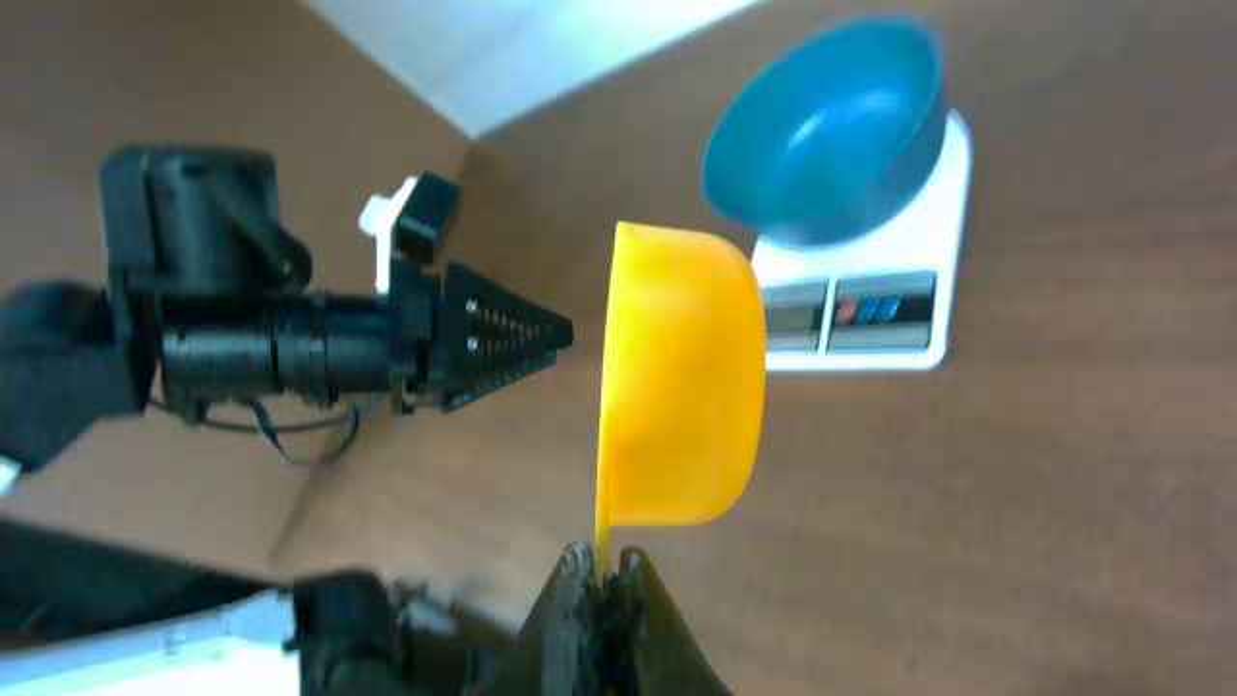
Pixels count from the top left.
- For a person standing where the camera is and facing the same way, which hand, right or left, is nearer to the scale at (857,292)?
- Right.
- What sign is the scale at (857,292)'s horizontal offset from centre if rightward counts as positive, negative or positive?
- Positive.
